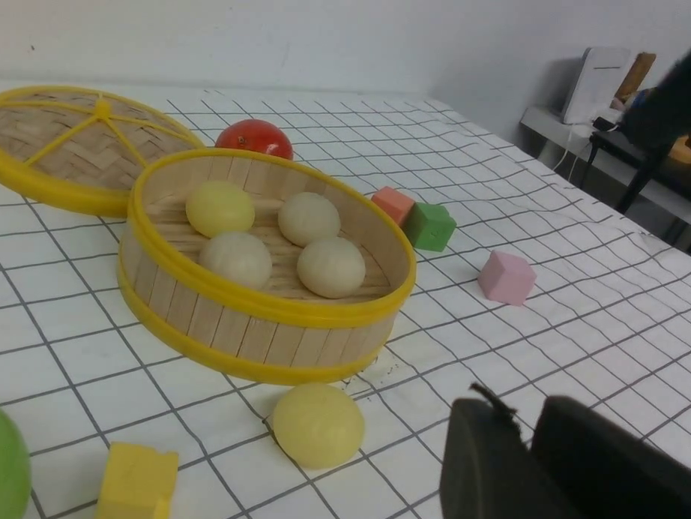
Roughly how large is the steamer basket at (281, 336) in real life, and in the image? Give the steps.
Actual span ≈ 19.4 cm
Edge pixels: (128, 222), (395, 314)
Span in the image = √((395 - 128)² + (314 - 222)²) = 282 px
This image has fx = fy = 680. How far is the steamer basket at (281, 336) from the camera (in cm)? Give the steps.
Distance = focal length × actual span / span in the image = 680 × 19.4 / 282 = 46.8 cm
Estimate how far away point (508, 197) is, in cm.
86.9
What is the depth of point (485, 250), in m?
0.721
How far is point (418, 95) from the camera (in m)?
1.153
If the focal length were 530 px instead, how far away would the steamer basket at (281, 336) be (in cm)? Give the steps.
Distance = focal length × actual span / span in the image = 530 × 19.4 / 282 = 36.5 cm
